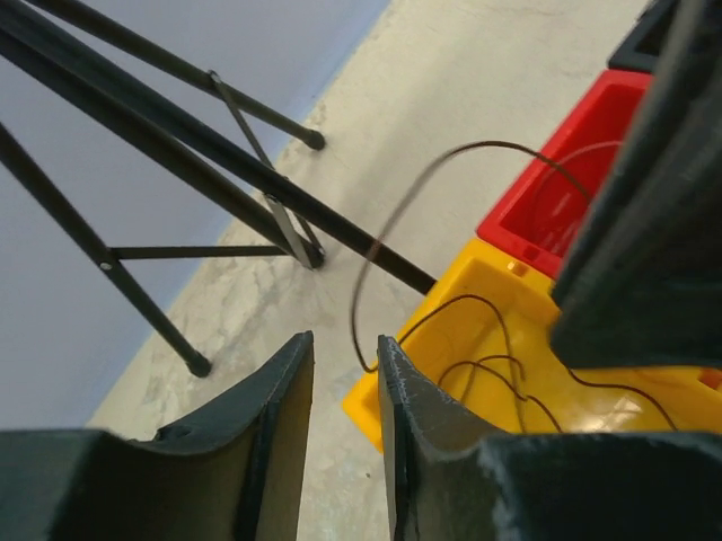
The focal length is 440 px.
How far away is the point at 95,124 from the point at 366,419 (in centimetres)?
37.6

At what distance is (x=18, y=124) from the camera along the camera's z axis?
0.37 meters

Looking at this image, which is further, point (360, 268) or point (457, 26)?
point (457, 26)

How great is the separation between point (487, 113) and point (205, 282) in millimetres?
327

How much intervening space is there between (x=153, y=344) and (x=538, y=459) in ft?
1.66

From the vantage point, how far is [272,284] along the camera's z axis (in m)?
0.42

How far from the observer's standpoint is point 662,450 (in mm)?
33

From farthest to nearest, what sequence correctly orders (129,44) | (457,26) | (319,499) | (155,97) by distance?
1. (457,26)
2. (319,499)
3. (129,44)
4. (155,97)

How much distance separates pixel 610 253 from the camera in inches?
3.37

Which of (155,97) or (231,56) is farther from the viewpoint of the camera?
(231,56)

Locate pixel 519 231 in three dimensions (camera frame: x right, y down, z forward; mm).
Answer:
(85, -24, 248)

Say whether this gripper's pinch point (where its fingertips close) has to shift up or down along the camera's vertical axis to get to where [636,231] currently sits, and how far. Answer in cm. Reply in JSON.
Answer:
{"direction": "up", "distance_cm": 3.2}

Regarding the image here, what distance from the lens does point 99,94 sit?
21.9 centimetres

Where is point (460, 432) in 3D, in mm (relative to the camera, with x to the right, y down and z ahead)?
(15, 26, 71)

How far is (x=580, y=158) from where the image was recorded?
249mm

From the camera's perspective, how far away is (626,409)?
0.778 feet

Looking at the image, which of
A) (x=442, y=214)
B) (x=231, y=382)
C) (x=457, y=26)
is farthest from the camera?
(x=457, y=26)

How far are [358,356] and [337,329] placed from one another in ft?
0.12

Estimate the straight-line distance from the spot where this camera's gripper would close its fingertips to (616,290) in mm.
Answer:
86

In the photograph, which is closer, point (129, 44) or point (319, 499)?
point (129, 44)

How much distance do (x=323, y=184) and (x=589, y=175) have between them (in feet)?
0.83

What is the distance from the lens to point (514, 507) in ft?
0.10

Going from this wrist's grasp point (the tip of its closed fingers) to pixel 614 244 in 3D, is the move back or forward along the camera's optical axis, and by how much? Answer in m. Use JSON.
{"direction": "back", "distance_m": 0.064}

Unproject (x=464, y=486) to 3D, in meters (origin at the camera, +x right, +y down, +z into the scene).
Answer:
(0.009, 0.020, 0.040)

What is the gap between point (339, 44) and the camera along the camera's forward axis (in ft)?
1.72

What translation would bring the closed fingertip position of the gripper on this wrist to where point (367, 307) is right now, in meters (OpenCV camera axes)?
(0.007, 0.002, 0.206)

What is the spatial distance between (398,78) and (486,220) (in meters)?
0.27
